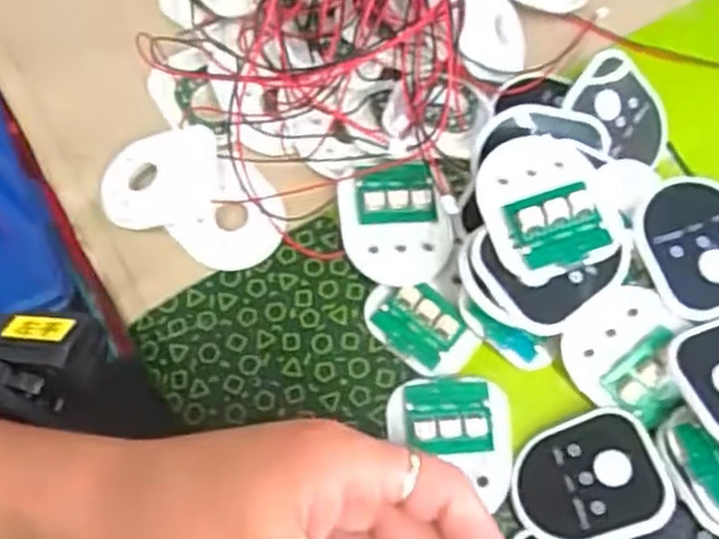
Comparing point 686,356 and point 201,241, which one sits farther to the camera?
point 201,241

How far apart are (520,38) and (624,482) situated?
216mm

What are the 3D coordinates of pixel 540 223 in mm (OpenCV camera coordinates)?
(68, -17, 294)

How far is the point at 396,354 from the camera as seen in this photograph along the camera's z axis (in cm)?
34.0

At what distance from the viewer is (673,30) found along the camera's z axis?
1.246 feet

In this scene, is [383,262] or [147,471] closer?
[147,471]

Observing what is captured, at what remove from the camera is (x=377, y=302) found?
13.59 inches

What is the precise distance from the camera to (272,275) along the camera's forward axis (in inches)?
14.15

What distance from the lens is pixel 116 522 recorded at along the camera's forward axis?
0.256 m

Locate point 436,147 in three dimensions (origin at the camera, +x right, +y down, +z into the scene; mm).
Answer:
(33, -52, 336)

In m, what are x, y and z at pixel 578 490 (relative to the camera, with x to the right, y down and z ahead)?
(0.084, 0.085, 0.305)

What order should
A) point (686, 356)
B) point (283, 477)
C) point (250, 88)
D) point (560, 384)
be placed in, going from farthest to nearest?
point (250, 88)
point (560, 384)
point (686, 356)
point (283, 477)

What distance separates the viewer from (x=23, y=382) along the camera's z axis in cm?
30.1

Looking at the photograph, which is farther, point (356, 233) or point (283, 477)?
point (356, 233)

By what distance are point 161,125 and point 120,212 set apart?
0.162 feet

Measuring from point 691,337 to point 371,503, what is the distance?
13.8 centimetres

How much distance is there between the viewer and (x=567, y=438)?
0.317 metres

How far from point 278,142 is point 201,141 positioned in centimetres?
3.7

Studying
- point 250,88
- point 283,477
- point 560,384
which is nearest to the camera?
point 283,477

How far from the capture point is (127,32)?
410 mm

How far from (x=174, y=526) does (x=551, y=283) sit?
0.156 meters

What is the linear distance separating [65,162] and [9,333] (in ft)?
0.361

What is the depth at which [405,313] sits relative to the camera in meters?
0.340
